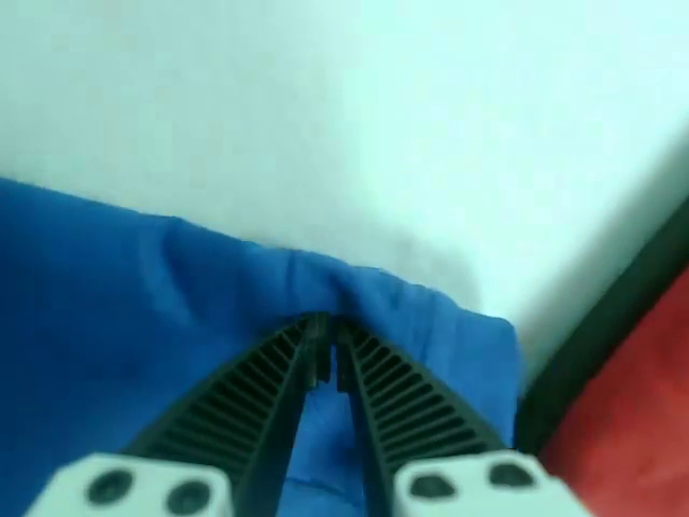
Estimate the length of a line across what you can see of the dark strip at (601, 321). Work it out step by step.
Physical size ≈ 1.3 cm
Opposite edges: (589, 312), (623, 338)
Apparent size = √((623 − 589)² + (338 − 312)²) = 43 px
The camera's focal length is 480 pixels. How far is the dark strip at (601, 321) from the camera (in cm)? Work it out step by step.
Depth = focal length × physical size ÷ apparent size = 480 × 1.3 ÷ 43 = 14.5 cm
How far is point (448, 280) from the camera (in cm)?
14.2
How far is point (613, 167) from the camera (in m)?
0.14
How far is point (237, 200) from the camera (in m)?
0.13
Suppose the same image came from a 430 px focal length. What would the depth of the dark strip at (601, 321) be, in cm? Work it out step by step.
Depth = focal length × physical size ÷ apparent size = 430 × 1.3 ÷ 43 = 13.0 cm
